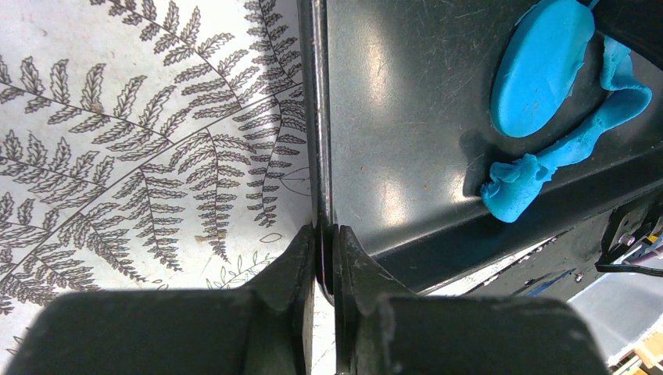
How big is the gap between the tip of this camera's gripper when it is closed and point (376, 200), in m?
0.028

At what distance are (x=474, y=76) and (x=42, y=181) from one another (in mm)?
165

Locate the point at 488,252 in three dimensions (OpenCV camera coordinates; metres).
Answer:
(0.089, 0.035, 0.191)

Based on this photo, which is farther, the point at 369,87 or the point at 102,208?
the point at 369,87

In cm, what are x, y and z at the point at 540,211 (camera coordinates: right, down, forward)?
(13.5, 1.3, 21.7)

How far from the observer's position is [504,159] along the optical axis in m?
0.190

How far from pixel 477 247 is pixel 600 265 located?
9.41 inches

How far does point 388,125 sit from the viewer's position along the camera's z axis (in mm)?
141

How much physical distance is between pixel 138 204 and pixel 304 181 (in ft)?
0.196

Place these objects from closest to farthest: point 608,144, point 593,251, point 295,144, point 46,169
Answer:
point 46,169 < point 295,144 < point 608,144 < point 593,251

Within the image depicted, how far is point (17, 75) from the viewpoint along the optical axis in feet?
0.274

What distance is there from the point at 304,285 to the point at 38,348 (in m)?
0.057

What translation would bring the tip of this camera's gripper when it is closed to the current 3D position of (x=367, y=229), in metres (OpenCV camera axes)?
(0.019, 0.000, 0.017)

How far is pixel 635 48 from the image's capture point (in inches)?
6.06

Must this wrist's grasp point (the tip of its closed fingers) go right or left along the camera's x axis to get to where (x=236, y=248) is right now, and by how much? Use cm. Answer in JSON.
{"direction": "left", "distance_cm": 3.7}

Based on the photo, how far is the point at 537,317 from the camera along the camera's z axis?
0.105 feet

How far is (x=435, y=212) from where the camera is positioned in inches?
7.30

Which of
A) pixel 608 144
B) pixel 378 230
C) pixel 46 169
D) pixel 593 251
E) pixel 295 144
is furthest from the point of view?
pixel 593 251

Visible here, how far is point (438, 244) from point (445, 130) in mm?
67

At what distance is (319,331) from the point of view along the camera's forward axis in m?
0.190

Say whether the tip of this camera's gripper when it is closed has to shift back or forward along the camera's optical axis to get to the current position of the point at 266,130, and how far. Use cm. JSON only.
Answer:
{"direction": "back", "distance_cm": 3.0}

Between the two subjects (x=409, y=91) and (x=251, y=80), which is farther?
(x=409, y=91)

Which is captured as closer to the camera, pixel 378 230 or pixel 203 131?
pixel 203 131

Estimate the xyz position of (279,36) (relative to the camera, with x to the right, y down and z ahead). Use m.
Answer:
(-0.017, -0.049, 0.106)

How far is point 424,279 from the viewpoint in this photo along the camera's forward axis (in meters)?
0.175

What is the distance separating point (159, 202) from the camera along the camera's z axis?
114 millimetres

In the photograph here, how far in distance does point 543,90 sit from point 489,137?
0.034 metres
